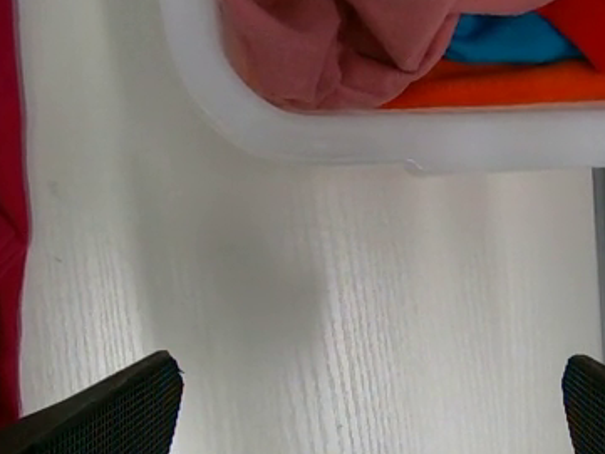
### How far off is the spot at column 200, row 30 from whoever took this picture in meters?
about 0.176 m

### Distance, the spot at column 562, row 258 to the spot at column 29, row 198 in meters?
about 0.231 m

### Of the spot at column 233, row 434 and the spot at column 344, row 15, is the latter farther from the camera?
no

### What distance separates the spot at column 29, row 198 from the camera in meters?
about 0.266 m

